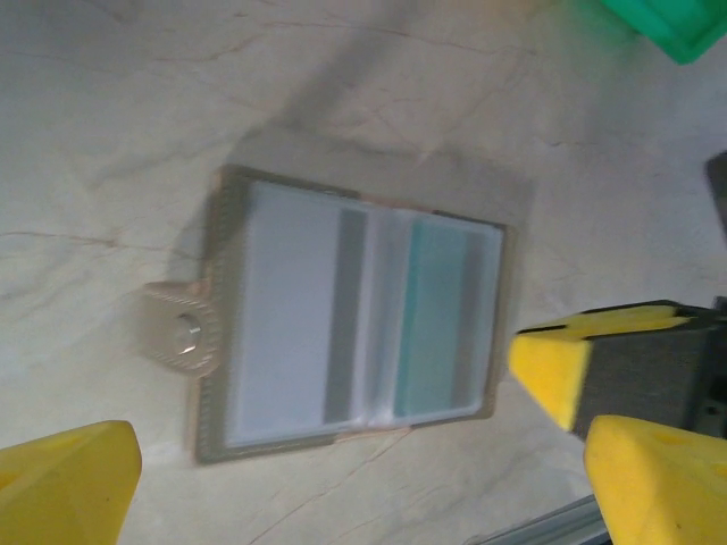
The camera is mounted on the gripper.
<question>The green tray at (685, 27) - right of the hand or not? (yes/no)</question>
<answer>yes</answer>
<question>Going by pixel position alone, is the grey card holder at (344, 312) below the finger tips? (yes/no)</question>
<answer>no</answer>
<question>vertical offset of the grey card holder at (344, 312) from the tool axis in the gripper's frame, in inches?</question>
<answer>0.8 in down</answer>
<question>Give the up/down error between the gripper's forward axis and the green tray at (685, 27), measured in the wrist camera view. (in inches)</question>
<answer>3.5 in up</answer>
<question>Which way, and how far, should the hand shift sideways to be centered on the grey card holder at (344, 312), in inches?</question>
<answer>0.2 in to the left</answer>
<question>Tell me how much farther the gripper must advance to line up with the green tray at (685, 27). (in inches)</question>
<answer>9.5 in</answer>
